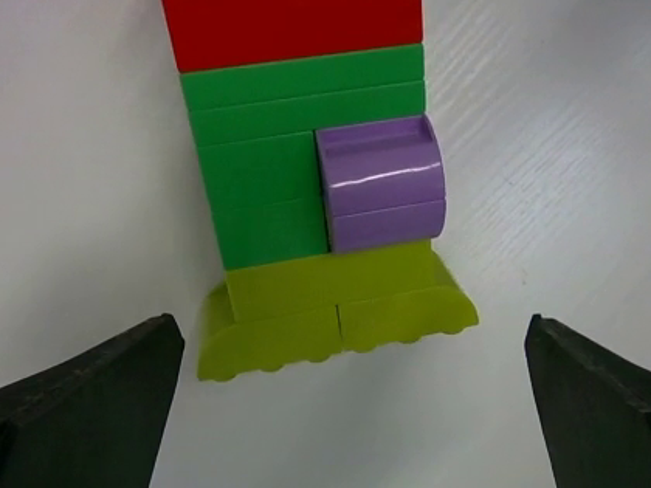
Question: If this photo is mirrored horizontally, which side of the small green brick @ (x=264, y=82) will the purple brick @ (x=377, y=164) be on, right or left?
Answer: left

Question: If a detector's box slid from the purple brick @ (x=377, y=164) onto the small green brick @ (x=264, y=82) by mistake, did it slide left or right?
Answer: left

